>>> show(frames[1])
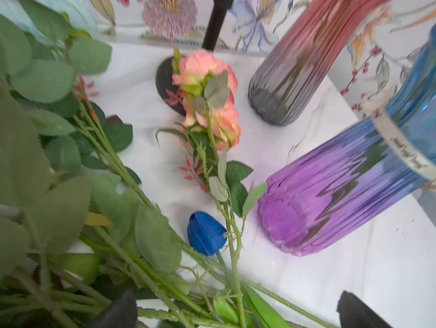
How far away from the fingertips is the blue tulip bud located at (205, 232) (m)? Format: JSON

{"answer_m": 0.112}

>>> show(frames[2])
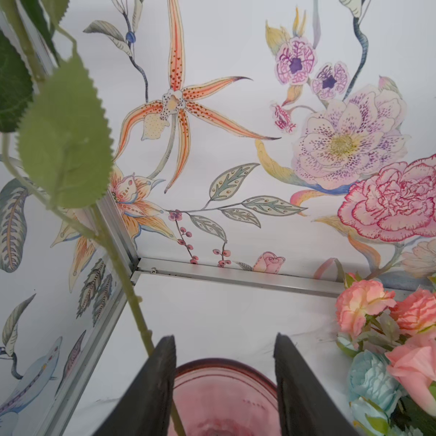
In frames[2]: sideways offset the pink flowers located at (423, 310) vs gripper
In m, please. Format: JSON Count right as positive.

{"right_m": 0.213}

